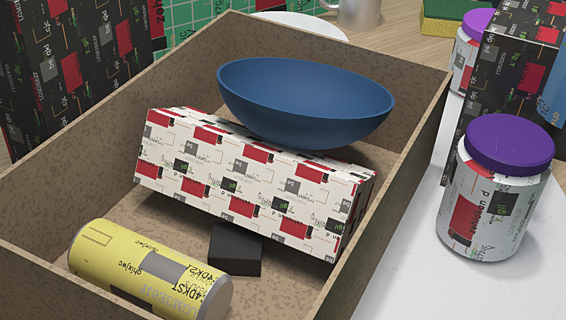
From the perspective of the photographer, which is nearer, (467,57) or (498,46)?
(498,46)

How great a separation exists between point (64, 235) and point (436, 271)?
13.35 inches

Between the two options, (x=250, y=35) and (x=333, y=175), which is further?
(x=250, y=35)

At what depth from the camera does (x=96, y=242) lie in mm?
485

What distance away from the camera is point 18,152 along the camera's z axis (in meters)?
0.575

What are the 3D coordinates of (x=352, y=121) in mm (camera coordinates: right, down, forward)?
(58, -33, 498)

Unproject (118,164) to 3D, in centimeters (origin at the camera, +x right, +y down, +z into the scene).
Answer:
(-15.8, 0.4, 57.3)

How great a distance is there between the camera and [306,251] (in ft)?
1.664

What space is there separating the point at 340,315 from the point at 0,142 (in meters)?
0.439

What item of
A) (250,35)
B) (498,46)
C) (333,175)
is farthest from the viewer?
(250,35)

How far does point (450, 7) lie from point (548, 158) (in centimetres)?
47.2

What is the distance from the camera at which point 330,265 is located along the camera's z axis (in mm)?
545

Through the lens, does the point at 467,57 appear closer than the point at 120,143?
No

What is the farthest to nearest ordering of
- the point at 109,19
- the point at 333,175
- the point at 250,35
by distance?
the point at 250,35, the point at 109,19, the point at 333,175

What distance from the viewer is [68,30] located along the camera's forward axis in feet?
1.689

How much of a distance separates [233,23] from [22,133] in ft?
0.852

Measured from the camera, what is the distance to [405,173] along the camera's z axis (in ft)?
1.690

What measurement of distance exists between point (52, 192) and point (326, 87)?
294mm

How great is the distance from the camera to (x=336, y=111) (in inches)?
24.37

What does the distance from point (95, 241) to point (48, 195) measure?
0.189 ft

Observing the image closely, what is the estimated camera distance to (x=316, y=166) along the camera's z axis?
0.507 meters

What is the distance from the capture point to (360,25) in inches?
35.27

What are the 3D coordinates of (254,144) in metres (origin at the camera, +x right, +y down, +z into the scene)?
(-0.025, -0.014, 0.525)
